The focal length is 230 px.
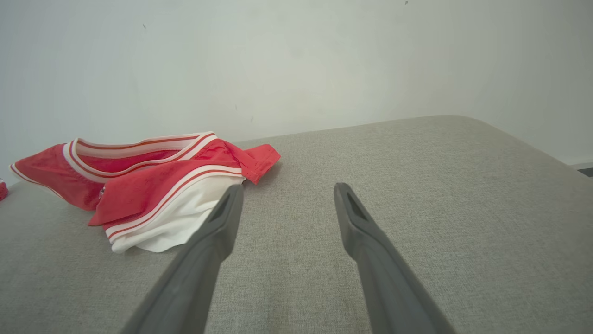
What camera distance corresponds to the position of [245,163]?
0.287 m

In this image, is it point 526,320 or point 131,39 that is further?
point 131,39

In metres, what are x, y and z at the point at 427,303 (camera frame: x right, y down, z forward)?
(0.034, 0.031, 0.058)

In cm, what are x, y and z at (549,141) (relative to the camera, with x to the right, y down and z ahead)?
(74.8, -13.2, 63.5)

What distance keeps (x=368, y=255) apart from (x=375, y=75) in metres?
0.590

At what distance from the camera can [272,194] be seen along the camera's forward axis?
10.98 inches

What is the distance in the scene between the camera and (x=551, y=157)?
0.945 ft

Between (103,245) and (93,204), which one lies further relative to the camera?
(93,204)

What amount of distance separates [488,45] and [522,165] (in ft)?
1.375

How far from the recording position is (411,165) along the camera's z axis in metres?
0.296

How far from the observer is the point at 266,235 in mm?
228

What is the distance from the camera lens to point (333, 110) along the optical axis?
0.606m

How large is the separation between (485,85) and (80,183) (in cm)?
83.7

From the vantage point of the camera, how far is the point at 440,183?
261mm

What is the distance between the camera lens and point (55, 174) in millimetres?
246

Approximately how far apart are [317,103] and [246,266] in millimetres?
496

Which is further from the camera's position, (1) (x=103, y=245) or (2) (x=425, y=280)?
(1) (x=103, y=245)
